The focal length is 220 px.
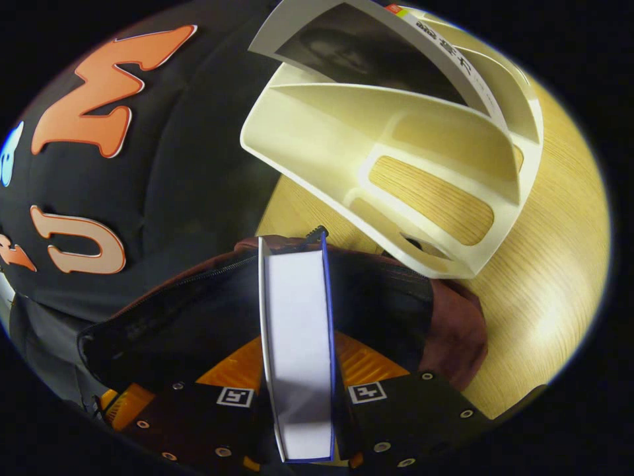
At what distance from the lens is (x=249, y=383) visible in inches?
2.95

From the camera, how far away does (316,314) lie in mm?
110

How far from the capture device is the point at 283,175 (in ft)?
1.693

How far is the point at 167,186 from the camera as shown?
372mm

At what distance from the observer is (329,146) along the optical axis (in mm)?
257

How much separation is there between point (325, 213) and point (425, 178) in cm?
18.6

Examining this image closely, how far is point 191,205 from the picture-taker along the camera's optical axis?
43.7 centimetres

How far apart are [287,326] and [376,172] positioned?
0.249m

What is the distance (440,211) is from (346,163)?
0.150m

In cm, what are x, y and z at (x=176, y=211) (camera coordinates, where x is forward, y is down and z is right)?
(42.0, -7.6, -33.2)

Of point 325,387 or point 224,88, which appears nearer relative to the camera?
point 325,387

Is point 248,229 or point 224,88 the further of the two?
point 248,229

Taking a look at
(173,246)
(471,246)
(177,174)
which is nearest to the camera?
(471,246)

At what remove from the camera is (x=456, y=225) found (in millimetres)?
185

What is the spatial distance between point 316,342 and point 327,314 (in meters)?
0.019

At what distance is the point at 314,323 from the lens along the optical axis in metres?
0.108

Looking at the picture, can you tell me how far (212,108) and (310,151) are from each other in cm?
27.5

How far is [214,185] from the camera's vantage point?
44.2 centimetres

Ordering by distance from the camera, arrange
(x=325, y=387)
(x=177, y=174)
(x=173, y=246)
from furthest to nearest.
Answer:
1. (x=173, y=246)
2. (x=177, y=174)
3. (x=325, y=387)

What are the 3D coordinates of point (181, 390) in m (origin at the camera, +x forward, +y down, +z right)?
(0.053, 0.075, -0.055)

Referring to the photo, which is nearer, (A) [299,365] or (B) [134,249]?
(A) [299,365]

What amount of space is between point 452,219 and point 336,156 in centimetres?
17.5

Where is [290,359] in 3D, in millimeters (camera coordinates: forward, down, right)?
(98, 76, -12)
